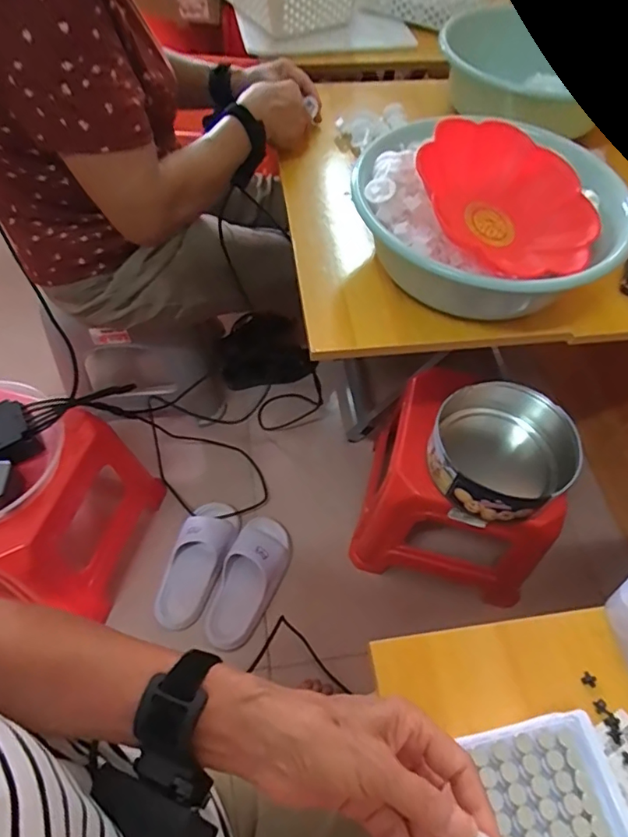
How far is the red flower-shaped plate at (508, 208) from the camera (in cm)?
54.6
